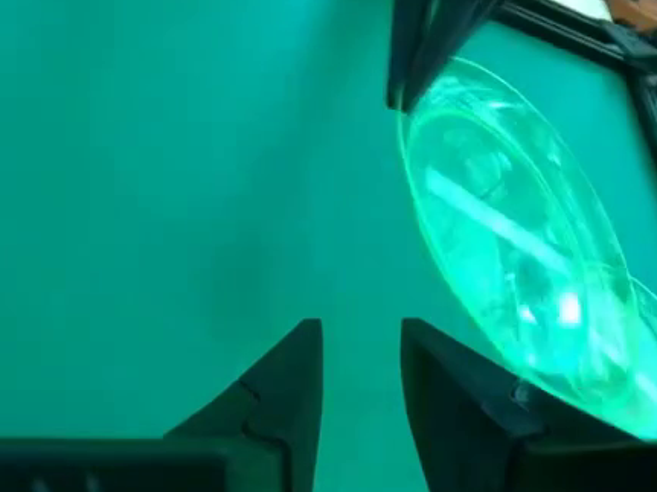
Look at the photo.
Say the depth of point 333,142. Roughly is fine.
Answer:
42 cm
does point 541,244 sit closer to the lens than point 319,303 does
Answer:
Nope
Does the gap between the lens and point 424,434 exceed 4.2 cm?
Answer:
Yep
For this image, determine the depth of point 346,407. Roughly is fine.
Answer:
31 cm
